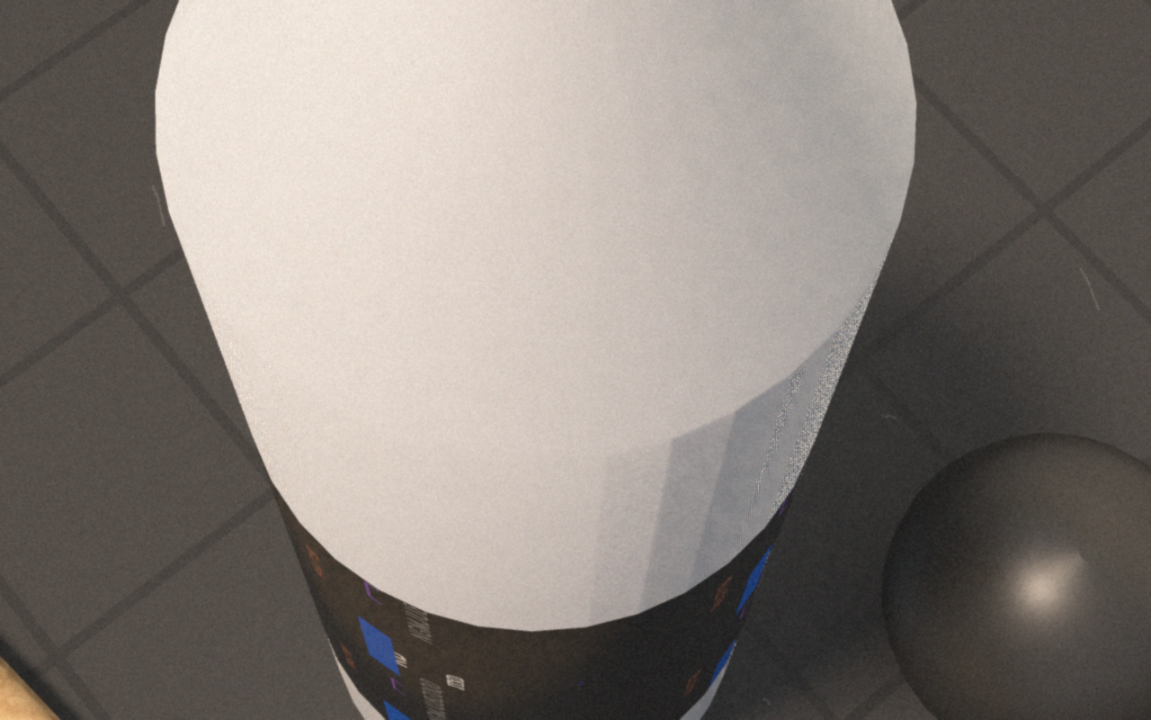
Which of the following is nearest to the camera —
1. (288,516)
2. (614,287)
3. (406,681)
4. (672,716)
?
(614,287)

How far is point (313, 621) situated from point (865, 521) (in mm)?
123

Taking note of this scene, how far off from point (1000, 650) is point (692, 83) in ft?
0.739

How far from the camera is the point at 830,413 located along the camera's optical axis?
48.1 centimetres

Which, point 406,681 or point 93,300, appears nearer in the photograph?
point 406,681

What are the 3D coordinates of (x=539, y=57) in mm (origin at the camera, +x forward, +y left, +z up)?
(197, 3, 28)

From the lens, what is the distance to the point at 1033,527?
404mm

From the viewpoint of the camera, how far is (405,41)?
0.200 m

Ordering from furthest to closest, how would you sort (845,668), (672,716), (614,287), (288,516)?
(845,668) > (672,716) > (288,516) > (614,287)

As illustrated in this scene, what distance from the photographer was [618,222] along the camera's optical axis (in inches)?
8.31

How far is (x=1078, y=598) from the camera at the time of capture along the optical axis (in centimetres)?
39.9

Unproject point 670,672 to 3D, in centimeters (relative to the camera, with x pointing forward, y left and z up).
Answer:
(35.8, -1.6, -5.2)

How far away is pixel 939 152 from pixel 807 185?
11.41 inches

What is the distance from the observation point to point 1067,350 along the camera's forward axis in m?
0.487

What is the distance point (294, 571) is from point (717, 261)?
263mm

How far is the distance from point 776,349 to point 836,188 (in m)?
0.019

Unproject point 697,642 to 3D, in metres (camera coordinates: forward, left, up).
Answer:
(0.349, -0.020, -0.046)

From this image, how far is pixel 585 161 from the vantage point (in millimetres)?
205

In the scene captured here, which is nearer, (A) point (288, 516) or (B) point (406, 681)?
(A) point (288, 516)

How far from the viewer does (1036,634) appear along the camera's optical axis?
40.0 centimetres

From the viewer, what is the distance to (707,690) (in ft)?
1.366

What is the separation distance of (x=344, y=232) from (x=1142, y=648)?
235 mm
